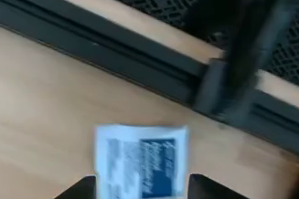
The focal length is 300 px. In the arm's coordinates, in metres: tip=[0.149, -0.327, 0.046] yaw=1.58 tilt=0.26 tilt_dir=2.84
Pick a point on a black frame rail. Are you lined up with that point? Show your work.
Black frame rail: pixel (94, 37)
Where the gripper would land: (126, 162)
Error right in the picture ≈ -0.016 m
Error up in the picture ≈ 0.061 m
Picture right, in the arm's axes = (cos(yaw), sin(yaw)) = (cos(1.58), sin(1.58)) = (-0.009, 1.000)
Picture up, in the arm's axes = (-sin(yaw), cos(yaw)) = (-1.000, -0.009)
Move = error right × picture right + error up × picture up = -0.016 × (-0.009, 1.000) + 0.061 × (-1.000, -0.009) = (-0.061, -0.017) m
Goal = tip + move = (0.149, -0.327) + (-0.061, -0.017) = (0.088, -0.344) m
Distance to move = √((-0.061)² + (-0.017)²) = 0.063 m
Lined up (within 0.02 m)? 0.063 ≥ 0.02, so no
